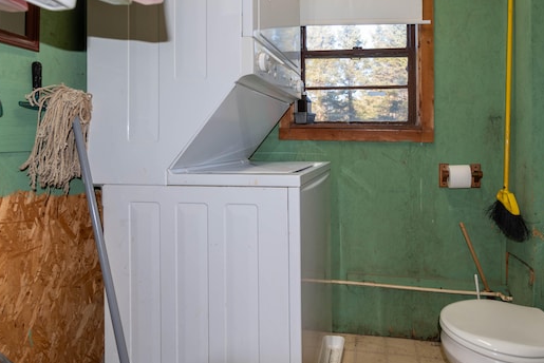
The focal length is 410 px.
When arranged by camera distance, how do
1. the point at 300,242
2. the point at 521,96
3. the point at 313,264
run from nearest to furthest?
the point at 300,242 → the point at 313,264 → the point at 521,96

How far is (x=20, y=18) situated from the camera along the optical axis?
128cm

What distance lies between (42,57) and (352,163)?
61.9 inches

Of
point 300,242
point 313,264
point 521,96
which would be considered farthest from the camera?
point 521,96

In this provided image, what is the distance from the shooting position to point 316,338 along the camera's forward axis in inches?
67.0

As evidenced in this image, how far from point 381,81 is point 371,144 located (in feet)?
1.25

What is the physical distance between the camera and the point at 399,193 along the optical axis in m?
2.29

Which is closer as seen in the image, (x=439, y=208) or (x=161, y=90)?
(x=161, y=90)

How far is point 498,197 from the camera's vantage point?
6.97ft

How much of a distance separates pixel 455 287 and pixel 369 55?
139cm

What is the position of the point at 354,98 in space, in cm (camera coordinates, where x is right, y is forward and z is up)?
(48, 241, 48)

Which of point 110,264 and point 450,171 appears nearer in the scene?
point 110,264

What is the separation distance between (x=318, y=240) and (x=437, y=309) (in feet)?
3.37

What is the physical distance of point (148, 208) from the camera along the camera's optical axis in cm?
145

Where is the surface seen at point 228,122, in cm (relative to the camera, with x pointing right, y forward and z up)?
(-17, 159, 23)

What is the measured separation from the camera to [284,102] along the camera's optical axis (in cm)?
218

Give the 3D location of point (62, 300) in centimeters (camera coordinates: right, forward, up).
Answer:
(-75, 146, -43)

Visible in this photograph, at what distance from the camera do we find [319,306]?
5.85 ft

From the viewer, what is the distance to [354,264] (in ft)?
7.74

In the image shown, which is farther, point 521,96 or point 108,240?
point 521,96

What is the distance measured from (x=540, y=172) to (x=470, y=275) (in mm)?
705

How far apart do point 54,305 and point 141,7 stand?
1073 millimetres

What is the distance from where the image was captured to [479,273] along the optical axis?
2223mm
